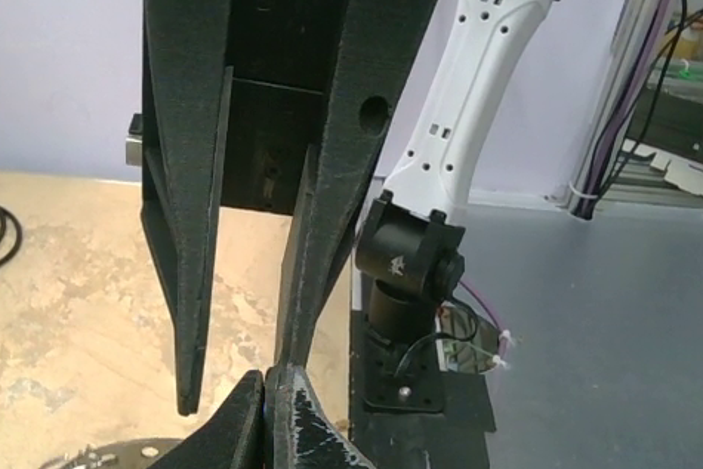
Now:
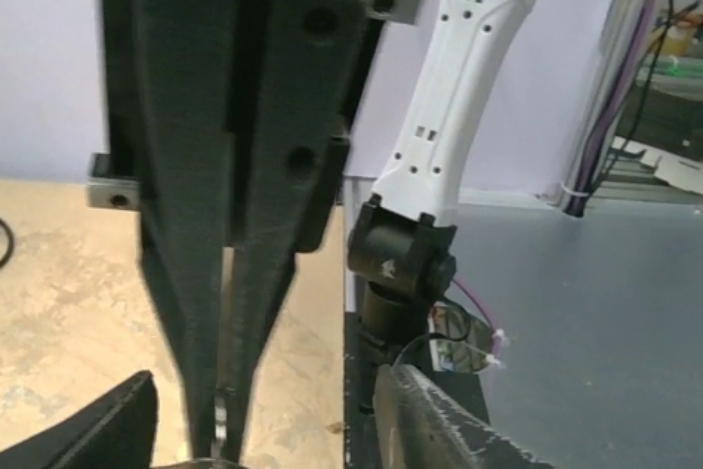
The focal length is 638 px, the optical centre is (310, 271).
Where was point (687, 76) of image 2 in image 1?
[699, 79]
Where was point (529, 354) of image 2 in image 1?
[534, 355]
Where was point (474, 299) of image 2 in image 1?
[480, 300]
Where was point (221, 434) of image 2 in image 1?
moved
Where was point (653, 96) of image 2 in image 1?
[664, 100]
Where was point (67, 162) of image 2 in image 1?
[77, 156]
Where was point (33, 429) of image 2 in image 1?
[41, 423]
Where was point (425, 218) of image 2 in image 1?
[436, 214]
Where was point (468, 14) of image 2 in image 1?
[485, 15]
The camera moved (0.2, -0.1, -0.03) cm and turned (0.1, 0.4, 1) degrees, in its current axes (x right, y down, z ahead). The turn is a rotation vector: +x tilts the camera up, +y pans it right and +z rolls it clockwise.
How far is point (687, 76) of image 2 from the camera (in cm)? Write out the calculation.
Match in image 1: (699, 79)
Lens distortion: small
Without the rotation = (699, 79) rotated by (-0.1, -0.4, -1) degrees = (689, 74)
Shift in x = 689 - 687 = 2 px, too small to triangulate
Estimated depth ≈ 115.5 cm
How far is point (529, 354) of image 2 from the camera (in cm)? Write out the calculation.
Match in image 1: (534, 355)
Lens distortion: small
Without the rotation = (534, 355) rotated by (-0.1, -0.4, -1) degrees = (530, 352)
Shift in y = 352 - 354 = -2 px, too small to triangulate
Estimated depth ≈ 61.1 cm
